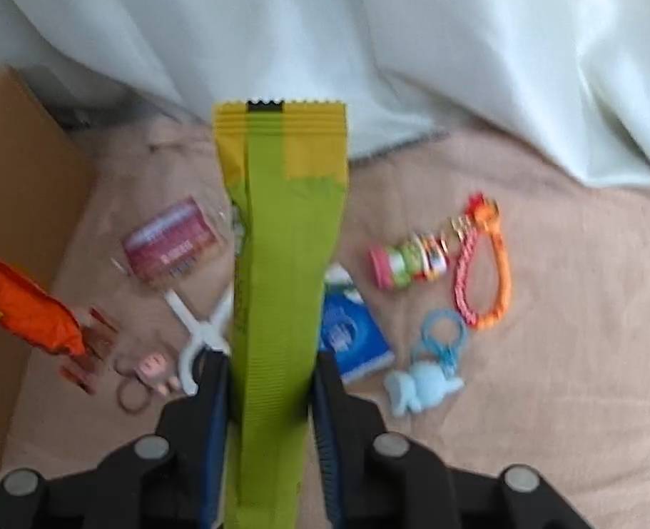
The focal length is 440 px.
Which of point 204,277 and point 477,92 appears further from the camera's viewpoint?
point 204,277

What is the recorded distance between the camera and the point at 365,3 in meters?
0.232

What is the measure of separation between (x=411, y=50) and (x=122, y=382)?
30.6 cm

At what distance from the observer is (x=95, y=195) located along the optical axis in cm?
38.9

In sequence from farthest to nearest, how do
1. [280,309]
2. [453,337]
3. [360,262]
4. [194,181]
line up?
[194,181]
[360,262]
[453,337]
[280,309]

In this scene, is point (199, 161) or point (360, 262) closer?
point (360, 262)

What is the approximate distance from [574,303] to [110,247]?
374 mm

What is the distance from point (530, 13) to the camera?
0.615 ft

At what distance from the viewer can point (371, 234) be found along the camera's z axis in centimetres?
31.9

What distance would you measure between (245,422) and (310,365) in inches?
0.86

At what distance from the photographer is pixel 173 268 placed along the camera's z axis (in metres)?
0.311

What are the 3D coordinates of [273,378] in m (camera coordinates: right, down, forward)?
(-0.012, 0.027, 0.103)

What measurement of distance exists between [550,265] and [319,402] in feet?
0.818

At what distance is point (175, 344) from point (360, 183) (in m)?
0.186

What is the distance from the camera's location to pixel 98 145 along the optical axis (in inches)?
16.51

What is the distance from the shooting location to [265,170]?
0.304 ft

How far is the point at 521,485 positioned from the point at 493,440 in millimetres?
199

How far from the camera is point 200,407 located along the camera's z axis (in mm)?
90

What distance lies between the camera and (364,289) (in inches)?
11.83

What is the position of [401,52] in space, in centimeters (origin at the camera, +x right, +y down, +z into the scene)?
(5.2, -13.4, 25.5)

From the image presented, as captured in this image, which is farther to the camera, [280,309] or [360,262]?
[360,262]

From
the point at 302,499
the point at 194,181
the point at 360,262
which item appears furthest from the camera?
the point at 194,181

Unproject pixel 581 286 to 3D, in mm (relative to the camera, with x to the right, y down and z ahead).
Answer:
(183, 16, 273)
